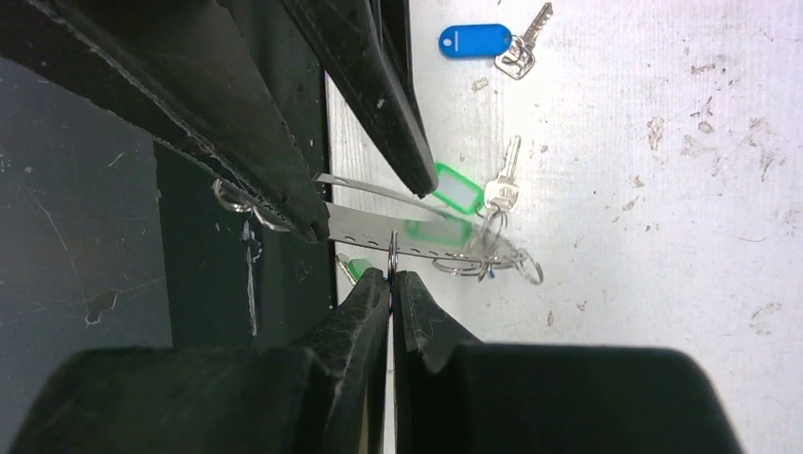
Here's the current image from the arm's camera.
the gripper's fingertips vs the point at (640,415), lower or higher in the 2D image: higher
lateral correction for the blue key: right
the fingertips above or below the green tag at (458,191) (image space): below
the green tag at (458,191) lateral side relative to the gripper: right
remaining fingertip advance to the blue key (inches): 7.6
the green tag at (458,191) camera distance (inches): 11.5
